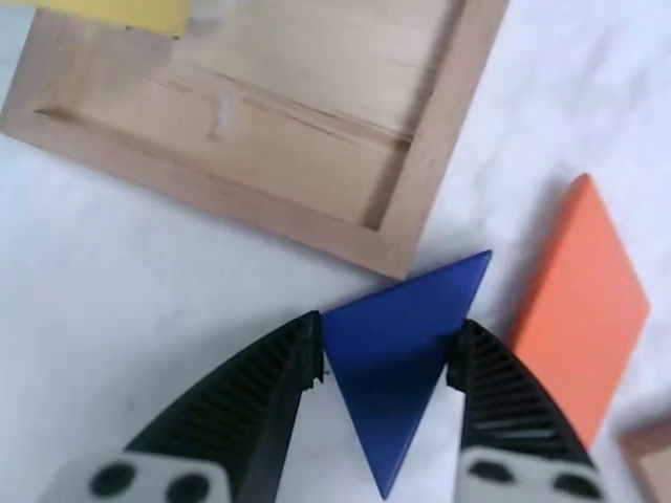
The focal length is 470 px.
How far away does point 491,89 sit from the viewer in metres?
0.116

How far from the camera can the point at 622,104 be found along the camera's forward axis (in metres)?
0.112

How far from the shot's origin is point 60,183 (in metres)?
0.127

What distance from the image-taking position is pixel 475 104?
11.6 cm

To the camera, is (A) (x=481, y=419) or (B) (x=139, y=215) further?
(B) (x=139, y=215)

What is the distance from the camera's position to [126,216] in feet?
0.417

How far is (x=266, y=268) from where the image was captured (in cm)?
12.3

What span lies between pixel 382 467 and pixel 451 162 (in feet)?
0.252

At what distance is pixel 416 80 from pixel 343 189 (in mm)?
31

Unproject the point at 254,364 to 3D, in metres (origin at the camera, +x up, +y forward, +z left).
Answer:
(-0.024, 0.102, 0.020)

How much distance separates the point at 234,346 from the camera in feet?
0.412

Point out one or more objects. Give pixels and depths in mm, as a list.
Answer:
- blue triangle (404, 362): 114 mm

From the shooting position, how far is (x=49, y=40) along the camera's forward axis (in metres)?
0.122

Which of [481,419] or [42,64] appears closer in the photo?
[481,419]

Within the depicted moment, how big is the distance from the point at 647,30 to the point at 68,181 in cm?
14.8

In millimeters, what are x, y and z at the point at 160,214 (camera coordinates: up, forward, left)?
(10, 126, 49)

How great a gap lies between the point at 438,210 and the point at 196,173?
6.2 centimetres
